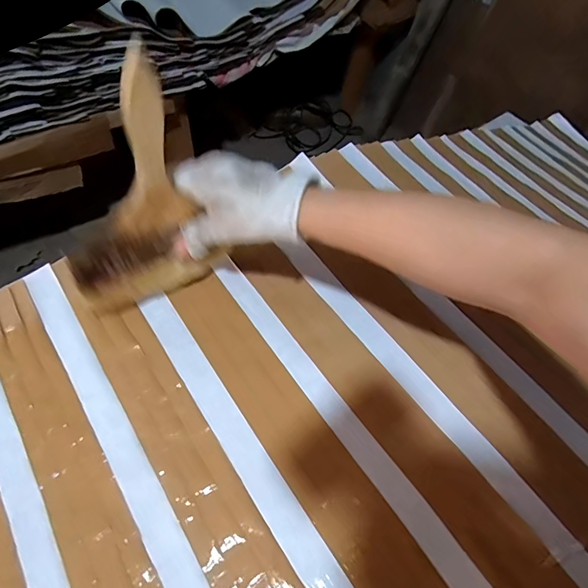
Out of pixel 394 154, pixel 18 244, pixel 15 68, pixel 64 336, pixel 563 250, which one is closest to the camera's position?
pixel 563 250

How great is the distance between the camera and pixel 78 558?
289mm

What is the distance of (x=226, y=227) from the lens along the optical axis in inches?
13.73

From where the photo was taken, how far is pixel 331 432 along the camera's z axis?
0.357 m

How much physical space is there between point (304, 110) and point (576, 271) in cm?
179.6

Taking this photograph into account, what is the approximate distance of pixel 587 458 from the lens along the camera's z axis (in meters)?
0.358

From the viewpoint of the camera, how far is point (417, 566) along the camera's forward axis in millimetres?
304

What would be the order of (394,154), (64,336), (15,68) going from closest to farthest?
(64,336) → (394,154) → (15,68)

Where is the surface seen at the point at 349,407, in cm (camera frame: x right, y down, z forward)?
(5.0, 10.3, 36.9)

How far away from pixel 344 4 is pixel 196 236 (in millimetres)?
1418

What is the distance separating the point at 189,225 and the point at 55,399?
0.624ft

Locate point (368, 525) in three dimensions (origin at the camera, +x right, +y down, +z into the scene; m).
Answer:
(0.057, 0.179, 0.315)

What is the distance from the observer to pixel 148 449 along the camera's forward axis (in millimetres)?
336

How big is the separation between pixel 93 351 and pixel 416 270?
29.4 cm

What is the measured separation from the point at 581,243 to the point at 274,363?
0.258 m

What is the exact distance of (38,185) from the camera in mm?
1161

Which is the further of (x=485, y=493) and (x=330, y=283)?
(x=330, y=283)

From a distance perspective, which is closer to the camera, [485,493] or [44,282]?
[485,493]

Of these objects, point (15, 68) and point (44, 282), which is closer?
point (44, 282)

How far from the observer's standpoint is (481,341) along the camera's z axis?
0.411m

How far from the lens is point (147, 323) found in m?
0.400

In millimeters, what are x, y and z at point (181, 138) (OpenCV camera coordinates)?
(-370, -512, 1342)

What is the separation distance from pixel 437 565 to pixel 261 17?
4.592 ft
